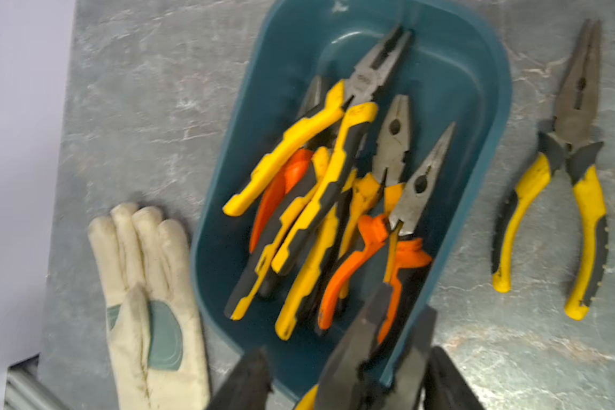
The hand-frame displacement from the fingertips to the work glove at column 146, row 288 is 20.3 cm left, 18.6 cm down and 21.8 cm forward.
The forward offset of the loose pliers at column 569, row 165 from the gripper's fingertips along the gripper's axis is 12.9 cm.
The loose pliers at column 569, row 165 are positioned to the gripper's right.
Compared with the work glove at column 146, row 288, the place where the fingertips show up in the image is lower.
